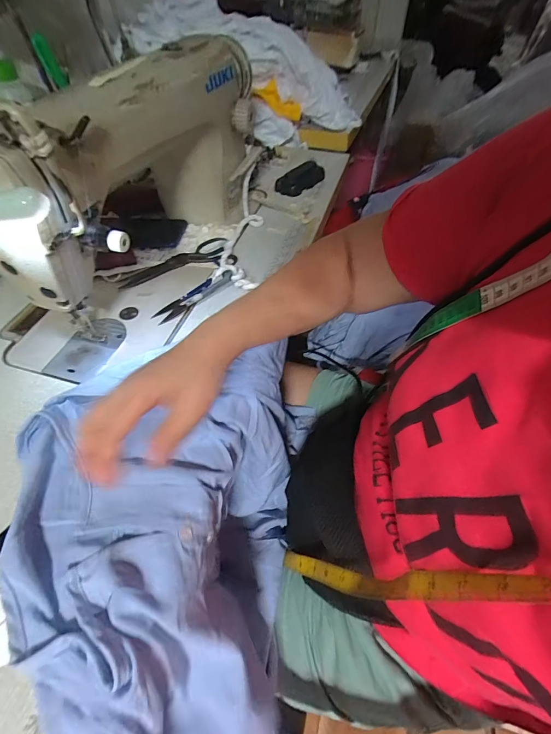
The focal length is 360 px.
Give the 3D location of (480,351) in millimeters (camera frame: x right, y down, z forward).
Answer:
(138, -10, 240)

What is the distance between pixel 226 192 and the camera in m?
0.59

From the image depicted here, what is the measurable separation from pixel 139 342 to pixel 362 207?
591mm

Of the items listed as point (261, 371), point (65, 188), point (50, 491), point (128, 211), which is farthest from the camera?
point (128, 211)

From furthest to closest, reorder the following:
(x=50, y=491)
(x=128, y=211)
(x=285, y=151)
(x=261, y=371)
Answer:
(x=285, y=151), (x=128, y=211), (x=261, y=371), (x=50, y=491)

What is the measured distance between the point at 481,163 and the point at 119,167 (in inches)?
13.10

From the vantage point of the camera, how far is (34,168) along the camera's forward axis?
0.27 m

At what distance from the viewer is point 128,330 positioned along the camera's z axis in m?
0.45

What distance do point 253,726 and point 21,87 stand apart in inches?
33.96

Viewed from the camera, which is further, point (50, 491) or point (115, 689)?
point (50, 491)

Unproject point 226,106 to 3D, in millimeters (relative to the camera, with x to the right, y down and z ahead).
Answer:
(-74, -393, 538)

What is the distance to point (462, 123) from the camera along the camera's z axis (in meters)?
1.13

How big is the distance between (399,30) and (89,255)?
2.27 meters

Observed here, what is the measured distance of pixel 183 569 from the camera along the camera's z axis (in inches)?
10.92

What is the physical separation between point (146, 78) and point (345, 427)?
46.8 centimetres

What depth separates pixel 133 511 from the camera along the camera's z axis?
0.30 m

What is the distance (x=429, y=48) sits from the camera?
1556 mm

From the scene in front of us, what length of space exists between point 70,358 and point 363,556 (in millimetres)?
383

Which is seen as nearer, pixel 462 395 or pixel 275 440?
pixel 462 395

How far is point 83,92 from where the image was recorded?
322 millimetres

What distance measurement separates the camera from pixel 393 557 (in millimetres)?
294

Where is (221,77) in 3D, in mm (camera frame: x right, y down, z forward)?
(-77, -415, 511)

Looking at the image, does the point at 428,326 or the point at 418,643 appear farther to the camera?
the point at 418,643
